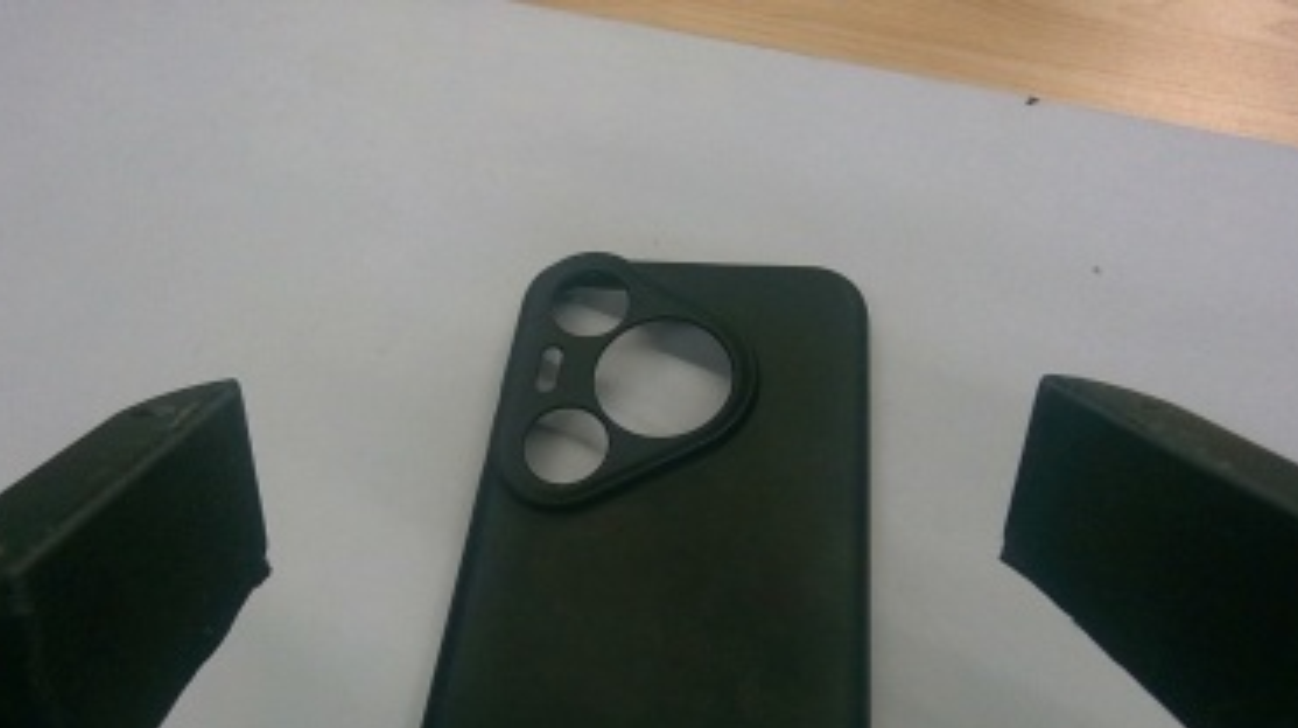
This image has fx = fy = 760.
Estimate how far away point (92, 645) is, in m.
0.063
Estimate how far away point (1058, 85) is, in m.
0.230
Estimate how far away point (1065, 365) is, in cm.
16.2
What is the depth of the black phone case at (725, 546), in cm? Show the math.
True size ≈ 7.6 cm
Edges: (467, 546), (865, 546)
Size in pixels = 865 − 467 = 398 px
Depth = focal length × true size / size in pixels = 760 × 7.6 / 398 = 14.5 cm
